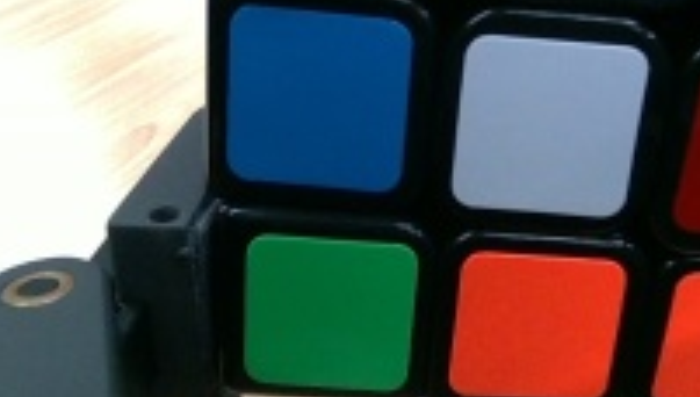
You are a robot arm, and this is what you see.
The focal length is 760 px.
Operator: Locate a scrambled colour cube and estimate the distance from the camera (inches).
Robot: <562, 64>, 2.7 inches
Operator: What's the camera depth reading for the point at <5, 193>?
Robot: Approx. 11.9 inches.
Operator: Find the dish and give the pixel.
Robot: Not in the image.
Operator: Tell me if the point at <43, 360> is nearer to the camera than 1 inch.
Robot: Nope.
